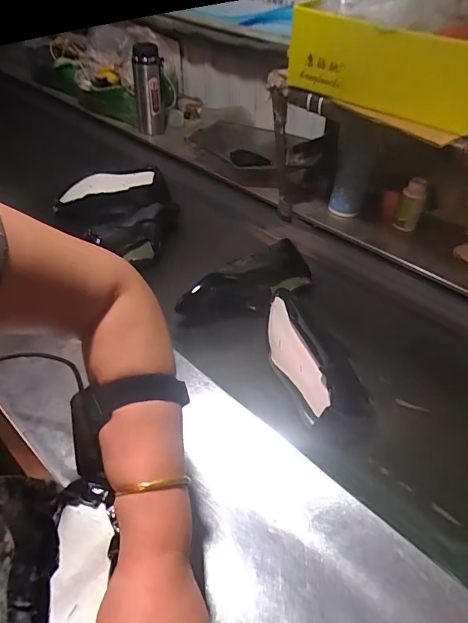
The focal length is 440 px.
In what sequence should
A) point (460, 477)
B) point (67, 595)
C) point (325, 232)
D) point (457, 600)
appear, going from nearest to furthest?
point (67, 595)
point (457, 600)
point (460, 477)
point (325, 232)

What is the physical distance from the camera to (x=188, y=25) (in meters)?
1.03

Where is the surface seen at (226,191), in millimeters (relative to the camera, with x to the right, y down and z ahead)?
(-20, -305, 1115)

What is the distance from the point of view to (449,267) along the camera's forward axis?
34.85 inches

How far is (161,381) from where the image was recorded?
0.35 meters

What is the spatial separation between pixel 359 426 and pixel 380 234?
0.56 meters

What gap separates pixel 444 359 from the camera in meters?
0.74

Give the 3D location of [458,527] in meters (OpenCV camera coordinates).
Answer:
(0.259, 0.249, 0.505)

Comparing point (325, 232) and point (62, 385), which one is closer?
point (62, 385)

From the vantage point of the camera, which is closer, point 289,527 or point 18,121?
point 289,527

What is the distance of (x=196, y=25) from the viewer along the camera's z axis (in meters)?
1.00

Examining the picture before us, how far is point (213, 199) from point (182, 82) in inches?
16.04

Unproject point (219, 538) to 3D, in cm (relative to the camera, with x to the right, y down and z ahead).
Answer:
(-1.6, 24.2, 46.7)

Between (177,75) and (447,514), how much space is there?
1236 mm

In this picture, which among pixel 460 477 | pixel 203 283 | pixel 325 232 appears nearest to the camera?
pixel 460 477

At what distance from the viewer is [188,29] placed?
40.96 inches

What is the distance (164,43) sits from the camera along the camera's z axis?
1.15 meters

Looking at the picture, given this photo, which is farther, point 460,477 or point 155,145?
point 155,145

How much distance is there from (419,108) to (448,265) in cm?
30.9

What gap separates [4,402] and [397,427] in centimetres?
51.9

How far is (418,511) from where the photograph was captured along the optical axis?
52.0 centimetres

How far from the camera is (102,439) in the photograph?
33.7 cm

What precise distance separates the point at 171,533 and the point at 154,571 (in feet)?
0.09
